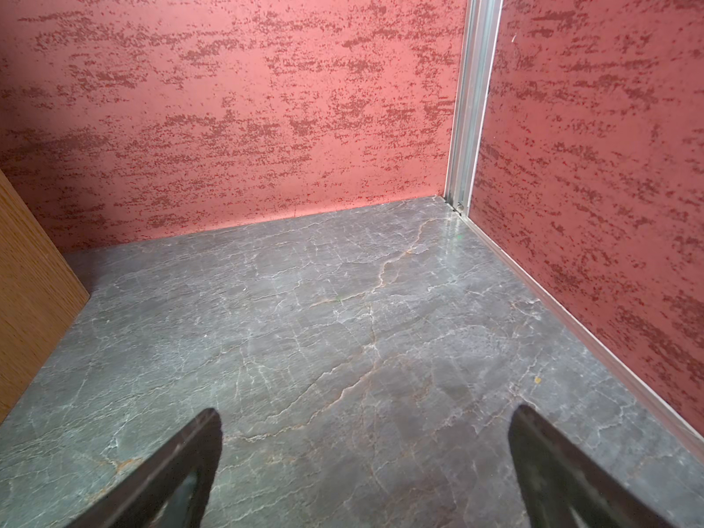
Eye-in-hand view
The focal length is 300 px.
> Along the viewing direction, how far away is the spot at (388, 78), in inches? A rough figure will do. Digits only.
16
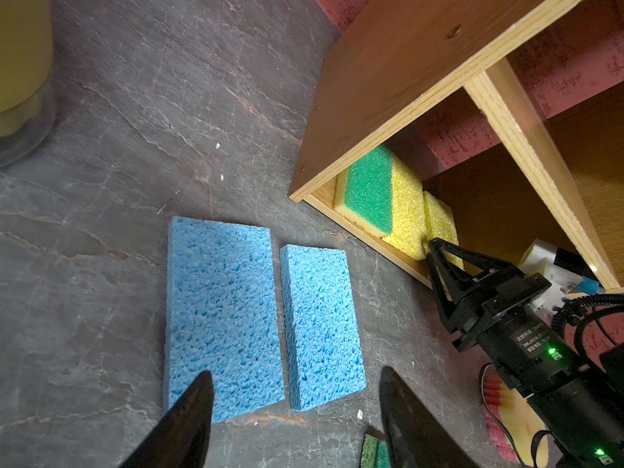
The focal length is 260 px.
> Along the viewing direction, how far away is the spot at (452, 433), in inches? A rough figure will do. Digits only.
13
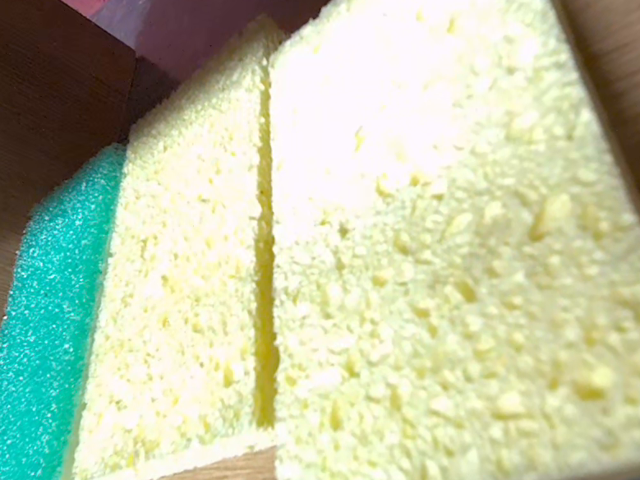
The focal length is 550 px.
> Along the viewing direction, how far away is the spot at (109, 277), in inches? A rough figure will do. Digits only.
7
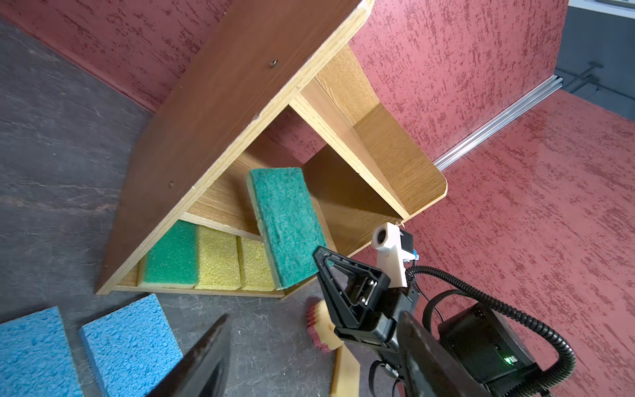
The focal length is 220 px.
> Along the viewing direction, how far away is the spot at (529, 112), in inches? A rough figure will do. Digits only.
32
